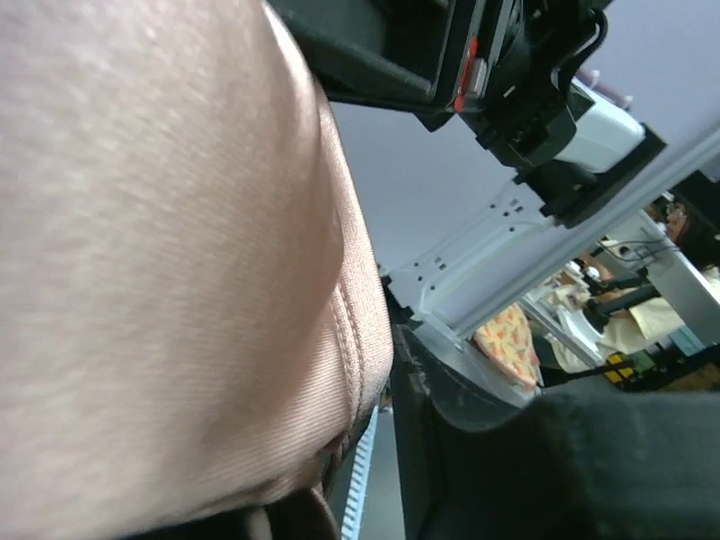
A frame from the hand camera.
what depth is pixel (703, 198) at
Report lengths in millimetres. -> 790 mm
Checking: how far is pixel (331, 16) from my camera right now? Report lengths in millimetres. -> 94 mm
So how far away from us is pixel (375, 65) in this picture? Report lengths in millimetres. -> 106 mm
